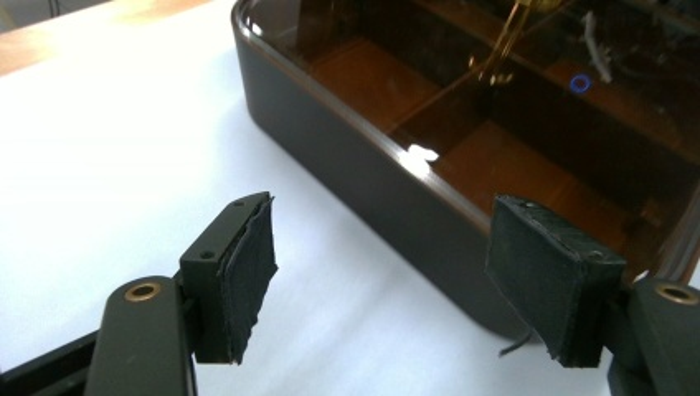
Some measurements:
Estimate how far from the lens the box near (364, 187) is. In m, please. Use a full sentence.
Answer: The depth of the box near (364, 187) is 0.187 m.
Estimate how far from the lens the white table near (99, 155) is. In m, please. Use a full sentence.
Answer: The depth of the white table near (99, 155) is 0.215 m.
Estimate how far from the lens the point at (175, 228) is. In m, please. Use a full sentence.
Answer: The depth of the point at (175, 228) is 0.194 m.
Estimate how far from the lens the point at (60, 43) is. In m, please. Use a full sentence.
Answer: The depth of the point at (60, 43) is 0.271 m.
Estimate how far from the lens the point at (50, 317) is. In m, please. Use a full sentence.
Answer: The depth of the point at (50, 317) is 0.164 m.
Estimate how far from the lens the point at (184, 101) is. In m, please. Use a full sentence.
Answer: The depth of the point at (184, 101) is 0.247 m.
